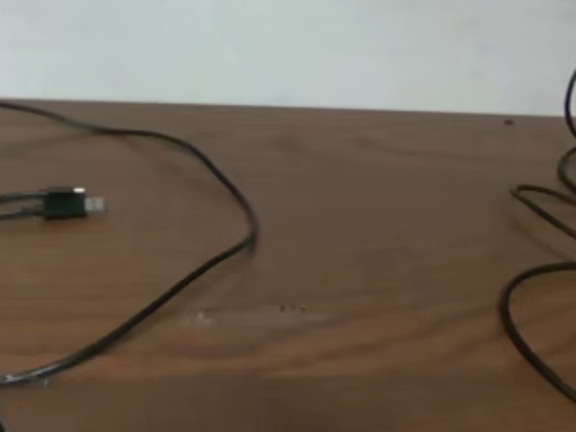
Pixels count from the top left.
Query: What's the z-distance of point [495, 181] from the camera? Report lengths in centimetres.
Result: 52.6 centimetres
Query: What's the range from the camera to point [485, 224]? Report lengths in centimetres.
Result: 46.7 centimetres
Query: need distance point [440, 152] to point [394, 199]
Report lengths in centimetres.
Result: 10.2 centimetres
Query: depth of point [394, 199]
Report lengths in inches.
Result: 19.3 inches
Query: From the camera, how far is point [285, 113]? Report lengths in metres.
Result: 0.609 metres
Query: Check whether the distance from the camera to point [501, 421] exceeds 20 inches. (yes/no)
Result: no
